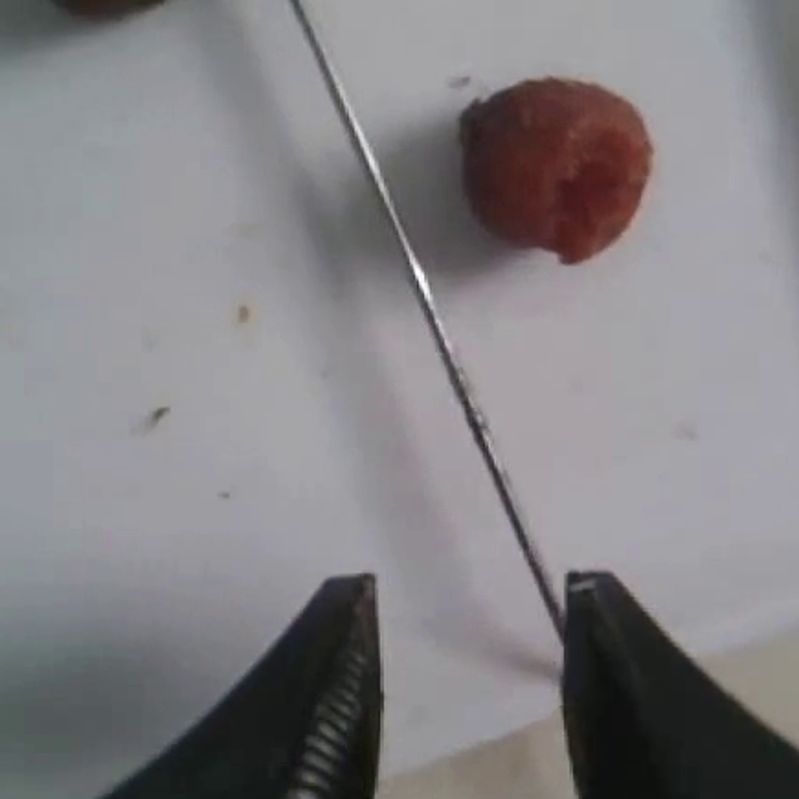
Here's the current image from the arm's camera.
1. what's the in-plane offset to the date located at column 555, row 160 from the tool tip's line
A: right: 1.1 centimeters and up: 5.9 centimeters B: right: 1.1 centimeters and down: 5.9 centimeters
A
2. Tell me the distance from the viewpoint to the date located at column 555, row 160.
A: 5.5 centimeters B: 12.3 centimeters C: 8.2 centimeters
B
